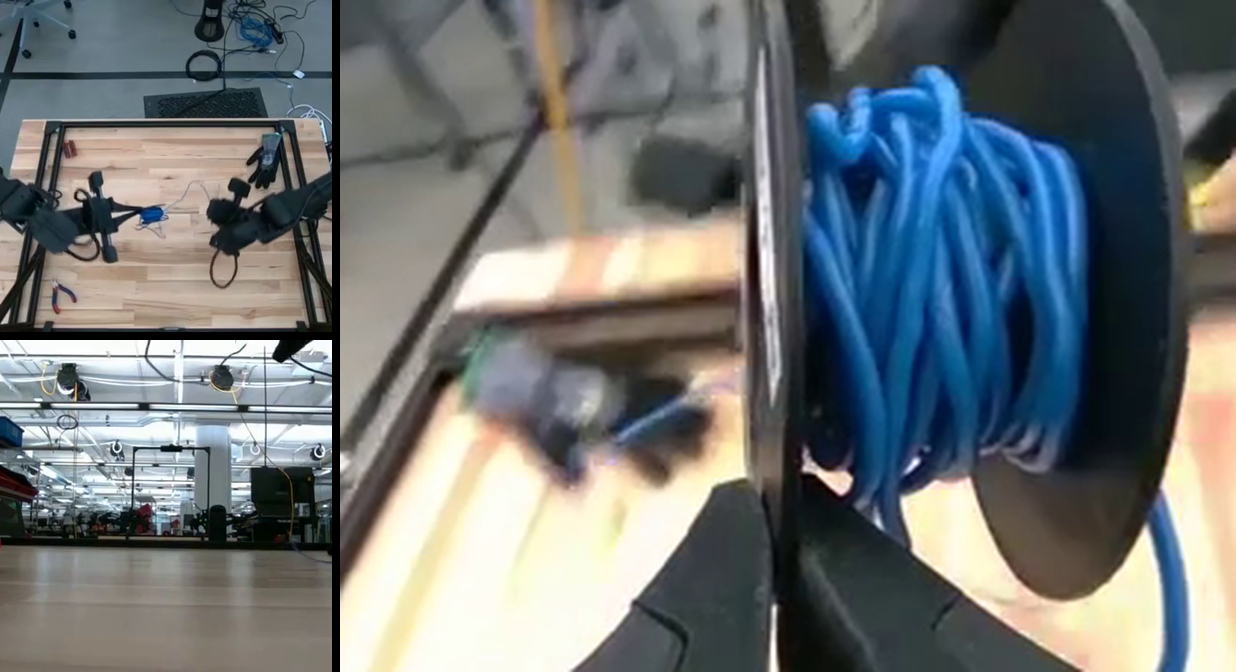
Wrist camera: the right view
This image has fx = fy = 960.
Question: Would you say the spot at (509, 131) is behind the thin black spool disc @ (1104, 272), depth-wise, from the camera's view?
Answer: Yes

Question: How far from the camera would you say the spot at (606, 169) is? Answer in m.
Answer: Around 2.522 m

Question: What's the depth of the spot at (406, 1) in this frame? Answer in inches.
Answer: Around 111.8 in

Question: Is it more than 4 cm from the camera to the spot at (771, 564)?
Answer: Yes

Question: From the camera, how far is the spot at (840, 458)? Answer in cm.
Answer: Around 11.3 cm

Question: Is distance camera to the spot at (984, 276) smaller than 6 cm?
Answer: No

